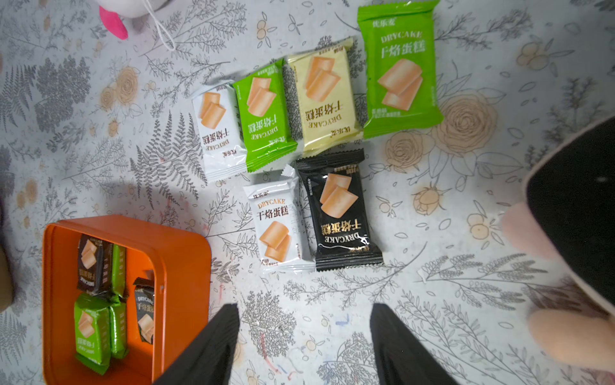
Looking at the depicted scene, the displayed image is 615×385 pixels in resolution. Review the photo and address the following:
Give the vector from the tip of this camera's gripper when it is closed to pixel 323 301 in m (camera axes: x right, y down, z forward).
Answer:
(0.016, 0.039, 0.095)

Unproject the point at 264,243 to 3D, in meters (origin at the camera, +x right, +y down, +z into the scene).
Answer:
(-0.036, 0.042, 0.192)

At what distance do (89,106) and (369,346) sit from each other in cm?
43.7

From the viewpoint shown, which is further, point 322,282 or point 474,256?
point 322,282

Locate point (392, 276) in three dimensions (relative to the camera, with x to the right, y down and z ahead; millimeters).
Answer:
(70, 62, 170)

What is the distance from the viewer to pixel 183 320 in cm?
20.5

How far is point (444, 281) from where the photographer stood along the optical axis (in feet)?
0.518

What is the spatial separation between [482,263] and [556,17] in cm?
15.1

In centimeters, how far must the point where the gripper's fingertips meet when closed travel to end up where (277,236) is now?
9.7

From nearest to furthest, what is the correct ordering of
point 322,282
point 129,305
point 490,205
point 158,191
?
point 490,205, point 322,282, point 158,191, point 129,305

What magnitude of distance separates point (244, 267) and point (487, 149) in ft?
0.726

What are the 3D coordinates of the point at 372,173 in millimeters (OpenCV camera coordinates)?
(54, -14, 173)

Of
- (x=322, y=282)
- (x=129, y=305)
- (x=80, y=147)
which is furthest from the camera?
(x=80, y=147)

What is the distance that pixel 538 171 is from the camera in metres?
0.109

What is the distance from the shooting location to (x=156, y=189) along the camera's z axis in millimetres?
259

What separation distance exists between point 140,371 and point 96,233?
19.1cm

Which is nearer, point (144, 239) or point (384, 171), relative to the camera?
point (384, 171)

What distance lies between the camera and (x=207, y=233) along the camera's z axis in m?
0.234

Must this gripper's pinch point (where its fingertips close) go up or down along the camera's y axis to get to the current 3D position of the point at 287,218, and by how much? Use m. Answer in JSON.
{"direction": "up", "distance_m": 0.030}

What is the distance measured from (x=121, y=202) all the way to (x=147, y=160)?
7.1cm

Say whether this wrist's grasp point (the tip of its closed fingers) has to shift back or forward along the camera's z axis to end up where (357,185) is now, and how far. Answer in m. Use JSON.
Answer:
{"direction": "forward", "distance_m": 0.065}

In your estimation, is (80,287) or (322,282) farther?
(80,287)

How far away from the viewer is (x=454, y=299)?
0.156 m

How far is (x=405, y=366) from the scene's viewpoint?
6.6 cm

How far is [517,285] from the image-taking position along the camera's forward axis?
143 millimetres

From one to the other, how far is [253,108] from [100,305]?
0.958 feet

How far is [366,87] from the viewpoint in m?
0.172
